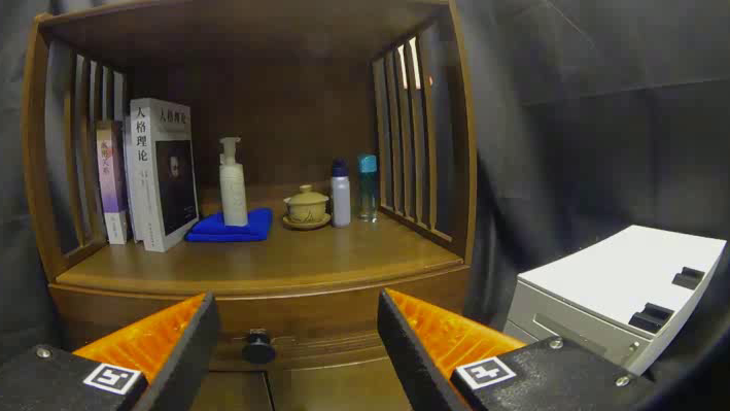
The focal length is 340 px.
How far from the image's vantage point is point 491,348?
99mm

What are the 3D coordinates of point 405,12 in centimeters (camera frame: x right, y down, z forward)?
(6.8, -28.9, 38.3)

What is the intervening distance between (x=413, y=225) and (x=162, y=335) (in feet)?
1.616

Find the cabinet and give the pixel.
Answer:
(252, 283)

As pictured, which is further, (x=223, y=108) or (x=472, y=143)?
(x=223, y=108)

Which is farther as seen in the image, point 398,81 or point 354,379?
point 398,81

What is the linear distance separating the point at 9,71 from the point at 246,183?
34.79 inches

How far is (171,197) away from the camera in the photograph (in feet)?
1.573

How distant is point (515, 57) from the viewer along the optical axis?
41.98 inches

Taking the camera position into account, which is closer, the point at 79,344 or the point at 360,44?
the point at 79,344

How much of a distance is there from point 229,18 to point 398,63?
0.317 metres

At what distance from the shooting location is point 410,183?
587 millimetres

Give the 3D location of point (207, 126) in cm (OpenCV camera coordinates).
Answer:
(-32.3, -18.3, 62.3)

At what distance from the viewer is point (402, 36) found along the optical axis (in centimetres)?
50.0

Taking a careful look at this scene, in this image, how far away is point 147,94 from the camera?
56.4 centimetres

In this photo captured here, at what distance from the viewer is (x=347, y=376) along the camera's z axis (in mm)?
390

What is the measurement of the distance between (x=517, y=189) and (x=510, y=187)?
0.031 m

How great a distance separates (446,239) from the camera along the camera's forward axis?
0.472m
